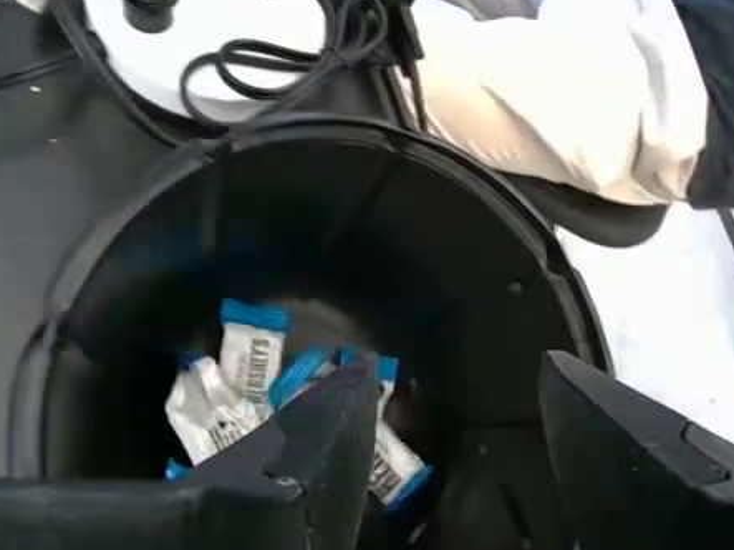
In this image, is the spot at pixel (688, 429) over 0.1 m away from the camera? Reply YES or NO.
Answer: NO
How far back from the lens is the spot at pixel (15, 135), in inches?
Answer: 10.5 in
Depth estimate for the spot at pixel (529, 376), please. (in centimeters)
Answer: 22.8 cm
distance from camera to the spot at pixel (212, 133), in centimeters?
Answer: 29.8 cm
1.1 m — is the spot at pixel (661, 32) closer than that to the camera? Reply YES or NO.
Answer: YES
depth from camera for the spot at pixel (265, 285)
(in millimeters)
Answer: 268 mm
